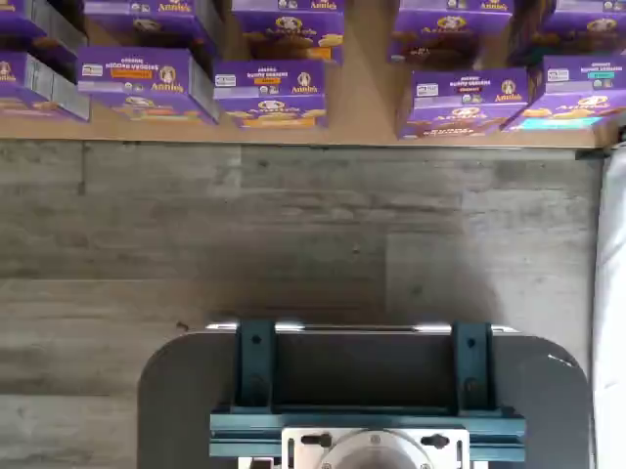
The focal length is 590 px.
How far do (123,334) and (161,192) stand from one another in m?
0.250

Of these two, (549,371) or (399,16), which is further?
(399,16)

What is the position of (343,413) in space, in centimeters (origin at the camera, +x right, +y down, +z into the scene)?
(2.4, 18.3, 64.2)

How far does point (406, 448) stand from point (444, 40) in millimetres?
536

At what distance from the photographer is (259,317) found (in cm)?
100.1

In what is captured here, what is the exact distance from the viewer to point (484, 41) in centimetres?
81.1

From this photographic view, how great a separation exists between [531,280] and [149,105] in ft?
2.156

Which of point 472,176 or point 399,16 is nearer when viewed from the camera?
point 399,16

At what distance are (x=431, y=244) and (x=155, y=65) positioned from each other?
1.695ft

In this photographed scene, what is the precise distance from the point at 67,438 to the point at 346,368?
60.1cm

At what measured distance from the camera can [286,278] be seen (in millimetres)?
998

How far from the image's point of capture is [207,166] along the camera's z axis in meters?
0.996

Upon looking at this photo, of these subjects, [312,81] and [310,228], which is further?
[310,228]

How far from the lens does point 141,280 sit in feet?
3.297

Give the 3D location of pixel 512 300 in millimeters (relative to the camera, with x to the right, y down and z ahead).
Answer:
(317, 92, 984)

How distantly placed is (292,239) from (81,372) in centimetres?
42.7

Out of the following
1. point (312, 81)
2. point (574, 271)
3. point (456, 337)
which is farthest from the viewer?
point (574, 271)

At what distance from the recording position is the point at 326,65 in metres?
0.911

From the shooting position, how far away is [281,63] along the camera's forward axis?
0.720 meters

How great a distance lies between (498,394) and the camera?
66.1 cm

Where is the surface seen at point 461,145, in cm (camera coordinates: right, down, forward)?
(21.8, -15.6, 92.1)

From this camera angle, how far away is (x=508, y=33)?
0.873m

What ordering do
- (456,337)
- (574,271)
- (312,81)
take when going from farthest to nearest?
(574,271) > (312,81) > (456,337)
